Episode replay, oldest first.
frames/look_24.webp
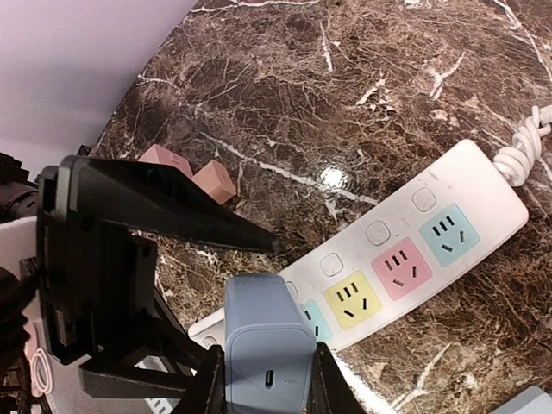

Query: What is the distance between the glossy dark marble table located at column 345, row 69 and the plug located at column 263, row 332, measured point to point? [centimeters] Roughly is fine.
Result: Somewhere around 28 cm.
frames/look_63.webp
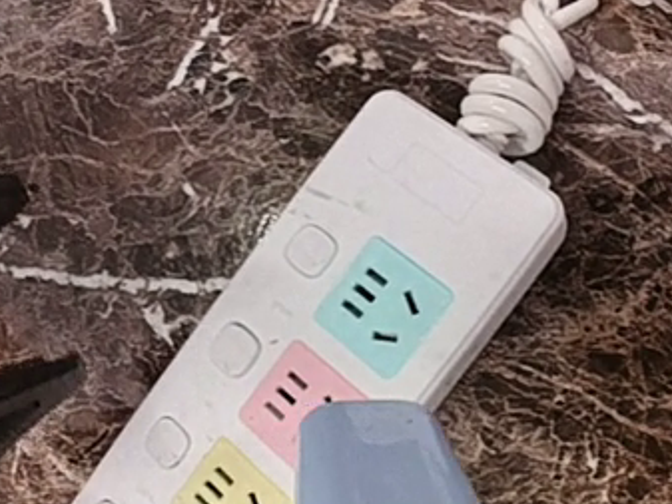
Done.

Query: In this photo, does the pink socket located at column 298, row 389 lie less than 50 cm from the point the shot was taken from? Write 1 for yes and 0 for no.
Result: 1
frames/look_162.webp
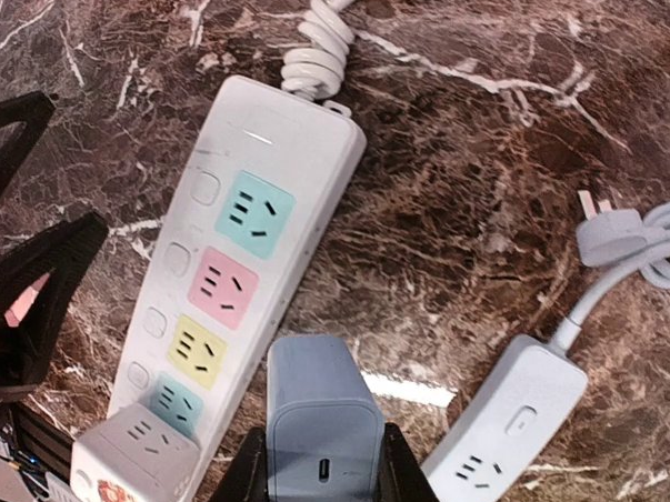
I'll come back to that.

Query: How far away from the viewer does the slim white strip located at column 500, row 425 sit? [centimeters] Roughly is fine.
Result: Approximately 16 cm.
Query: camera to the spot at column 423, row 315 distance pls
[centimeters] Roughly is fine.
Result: It's roughly 20 cm from the lens.
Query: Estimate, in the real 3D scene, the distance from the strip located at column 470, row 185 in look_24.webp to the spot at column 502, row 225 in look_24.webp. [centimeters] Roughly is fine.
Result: Estimated: 4 cm.
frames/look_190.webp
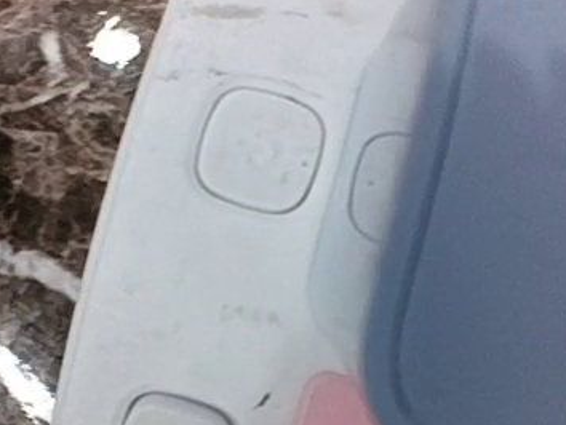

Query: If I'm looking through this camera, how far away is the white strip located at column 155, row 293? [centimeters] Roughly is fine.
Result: I'd estimate 7 cm.
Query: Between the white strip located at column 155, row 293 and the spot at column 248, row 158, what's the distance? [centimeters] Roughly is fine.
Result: Just about 2 cm.
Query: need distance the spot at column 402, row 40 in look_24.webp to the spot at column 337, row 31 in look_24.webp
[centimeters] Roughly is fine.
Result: Approximately 8 cm.
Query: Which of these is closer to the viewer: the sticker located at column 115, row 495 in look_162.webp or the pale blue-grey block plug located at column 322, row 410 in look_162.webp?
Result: Should be the pale blue-grey block plug.
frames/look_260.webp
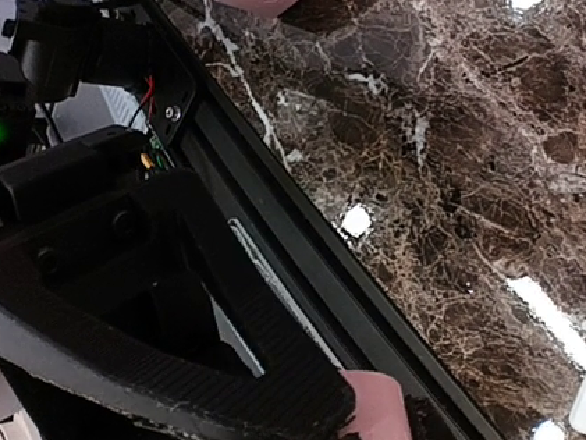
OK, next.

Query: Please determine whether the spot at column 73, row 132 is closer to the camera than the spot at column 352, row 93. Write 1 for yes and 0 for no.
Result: 0
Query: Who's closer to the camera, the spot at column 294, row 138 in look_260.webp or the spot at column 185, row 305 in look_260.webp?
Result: That would be the spot at column 185, row 305 in look_260.webp.
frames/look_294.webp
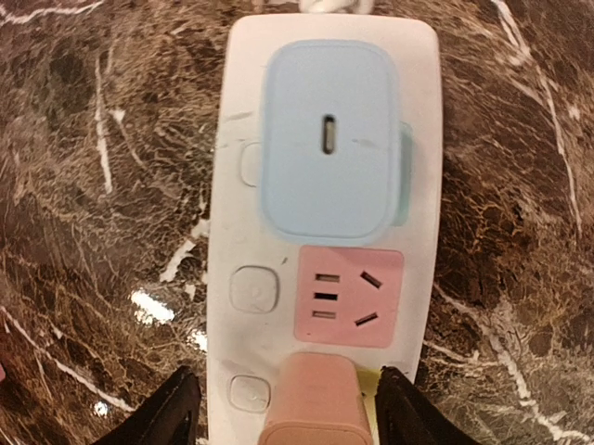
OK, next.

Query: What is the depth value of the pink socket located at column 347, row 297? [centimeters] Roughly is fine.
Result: It's roughly 10 cm from the lens.
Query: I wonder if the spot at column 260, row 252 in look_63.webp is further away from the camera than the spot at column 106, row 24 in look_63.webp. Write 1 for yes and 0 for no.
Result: 0
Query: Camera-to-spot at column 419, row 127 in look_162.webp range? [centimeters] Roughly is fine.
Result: Somewhere near 19 cm.
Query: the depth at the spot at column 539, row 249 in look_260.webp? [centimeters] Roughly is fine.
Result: I'd estimate 21 cm.
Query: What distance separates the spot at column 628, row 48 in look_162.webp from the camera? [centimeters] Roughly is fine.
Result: 16 cm, roughly.
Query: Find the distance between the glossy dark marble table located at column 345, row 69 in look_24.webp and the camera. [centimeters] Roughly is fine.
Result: About 28 cm from the camera.
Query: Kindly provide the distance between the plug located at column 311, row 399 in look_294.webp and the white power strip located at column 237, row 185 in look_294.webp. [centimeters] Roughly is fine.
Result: It's about 7 cm.
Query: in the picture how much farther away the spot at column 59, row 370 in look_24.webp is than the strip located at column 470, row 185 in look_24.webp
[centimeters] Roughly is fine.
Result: Around 25 cm, I think.
